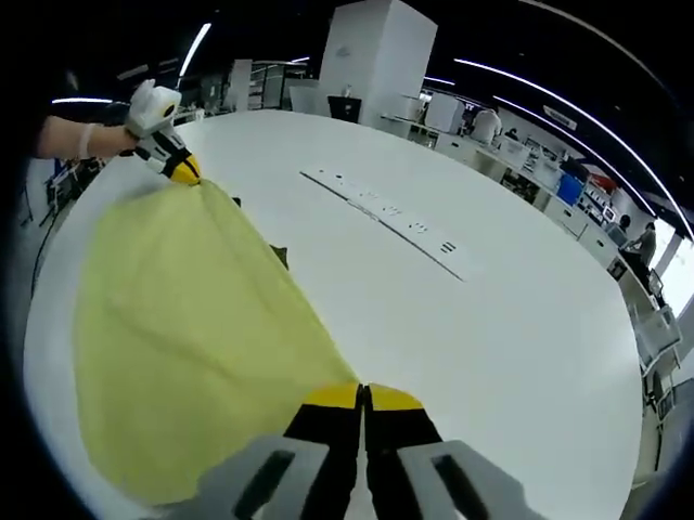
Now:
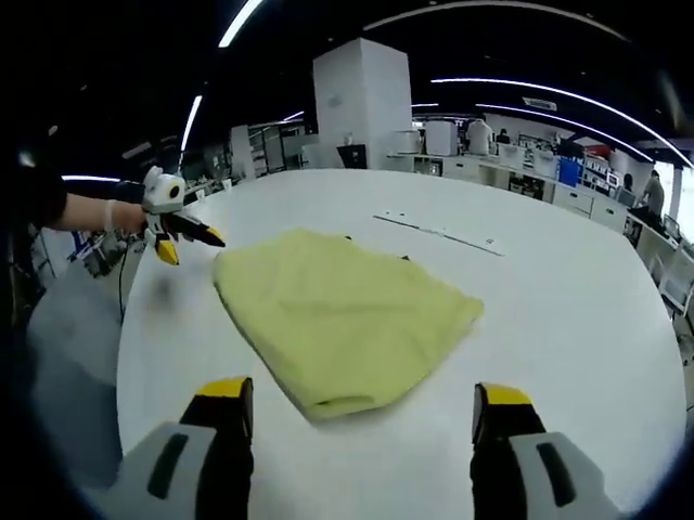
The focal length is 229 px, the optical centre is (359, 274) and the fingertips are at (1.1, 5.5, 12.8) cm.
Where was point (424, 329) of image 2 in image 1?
[246, 419]
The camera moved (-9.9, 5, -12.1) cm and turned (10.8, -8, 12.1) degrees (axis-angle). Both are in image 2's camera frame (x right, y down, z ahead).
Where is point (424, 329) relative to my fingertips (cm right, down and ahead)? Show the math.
In image 1: (246, 419)
Lens distortion: too large to triangulate
Depth by eye ≈ 20.1 cm
Right of the camera ≈ 6.0 cm
Down from the camera ≈ 5.1 cm
From the fingertips = (right, down, depth) - fingertips = (6.0, 5.1, 20.1) - (1.1, 5.5, 12.8) = (4.9, -0.4, 7.3) cm
Between the fingers? no
